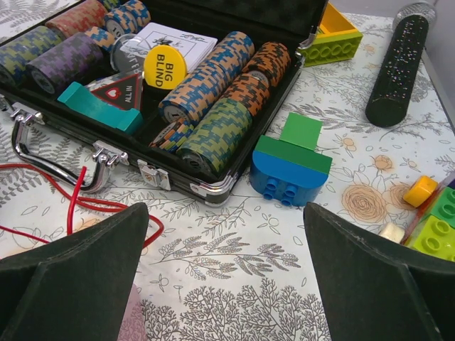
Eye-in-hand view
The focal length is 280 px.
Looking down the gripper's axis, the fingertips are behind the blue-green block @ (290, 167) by 6.8 cm.
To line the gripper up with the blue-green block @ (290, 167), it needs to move 5.2 cm to the right.
